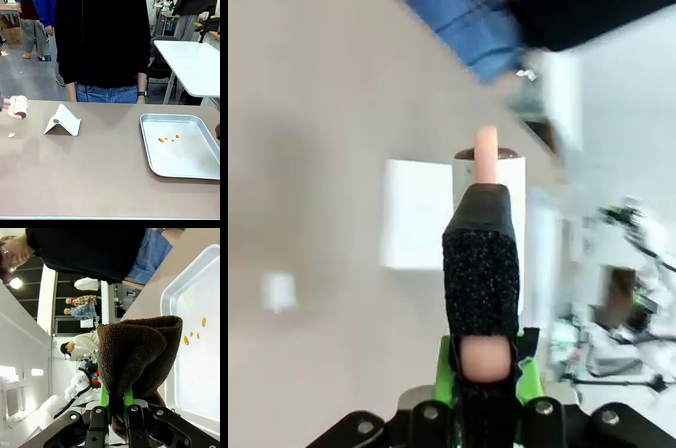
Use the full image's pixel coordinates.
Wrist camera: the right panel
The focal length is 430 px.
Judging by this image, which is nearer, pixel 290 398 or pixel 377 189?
pixel 290 398

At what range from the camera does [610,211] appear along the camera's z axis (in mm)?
2140

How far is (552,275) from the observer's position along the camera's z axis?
1137mm

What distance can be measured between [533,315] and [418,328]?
0.57m

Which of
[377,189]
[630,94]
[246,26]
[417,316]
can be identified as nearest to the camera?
[246,26]

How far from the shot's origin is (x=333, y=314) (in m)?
0.33

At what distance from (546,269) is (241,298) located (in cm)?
90.1

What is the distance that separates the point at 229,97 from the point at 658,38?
11.244 ft

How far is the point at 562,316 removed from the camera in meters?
2.54

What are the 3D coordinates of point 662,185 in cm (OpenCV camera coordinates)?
(195.2, -35.0, 367.5)

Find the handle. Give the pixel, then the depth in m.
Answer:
[482,273], 0.104 m

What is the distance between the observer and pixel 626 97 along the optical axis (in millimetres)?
3776

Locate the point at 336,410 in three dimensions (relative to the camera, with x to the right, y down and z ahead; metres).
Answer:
(-0.096, 0.156, 0.329)

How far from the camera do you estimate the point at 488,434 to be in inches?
4.53

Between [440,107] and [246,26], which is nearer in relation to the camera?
[246,26]

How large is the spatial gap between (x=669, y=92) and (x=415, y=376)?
12.768ft

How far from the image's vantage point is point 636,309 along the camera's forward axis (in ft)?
3.24

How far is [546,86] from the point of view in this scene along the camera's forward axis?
1.17m
